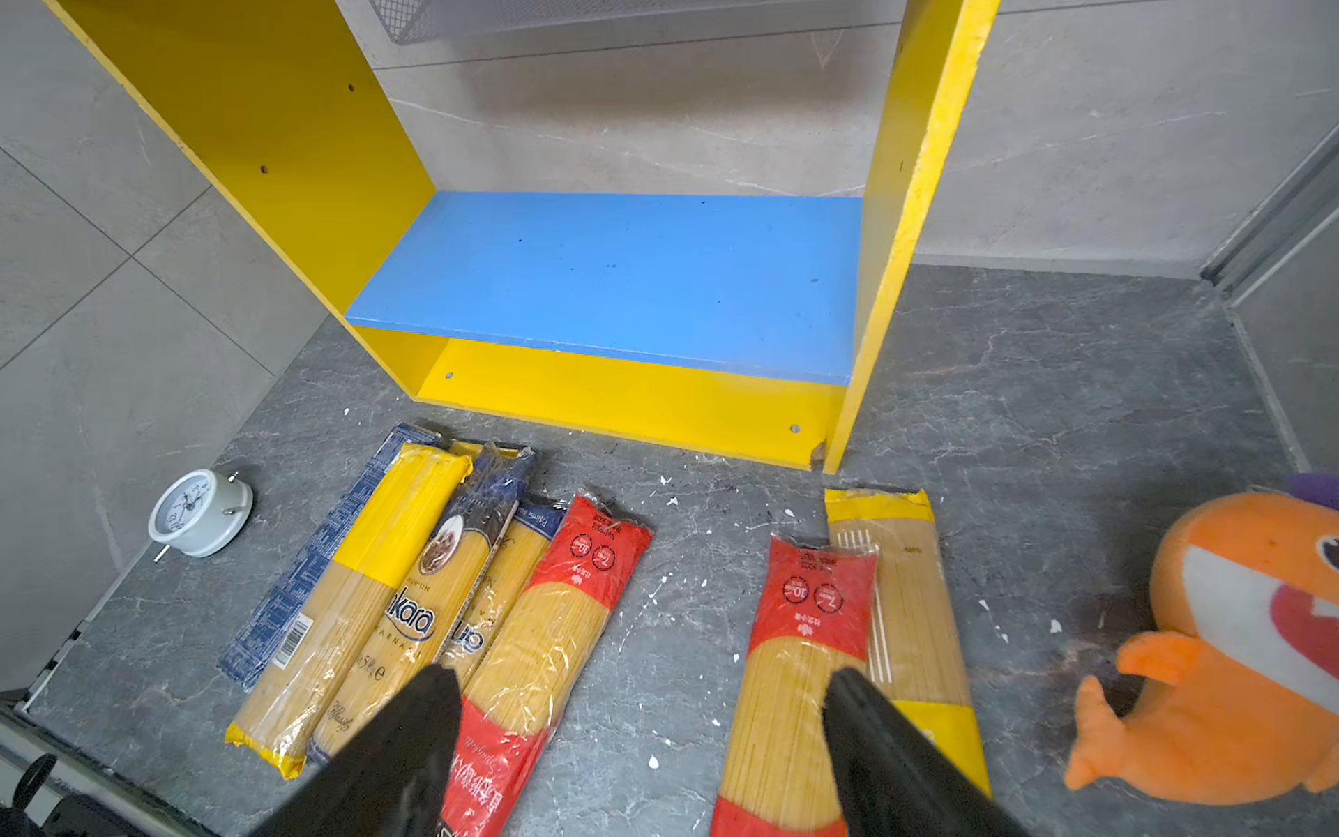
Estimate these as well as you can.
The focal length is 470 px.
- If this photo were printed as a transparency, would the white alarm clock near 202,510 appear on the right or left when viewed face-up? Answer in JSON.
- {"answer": "left"}
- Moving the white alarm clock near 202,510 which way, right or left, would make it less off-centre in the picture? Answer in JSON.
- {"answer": "right"}
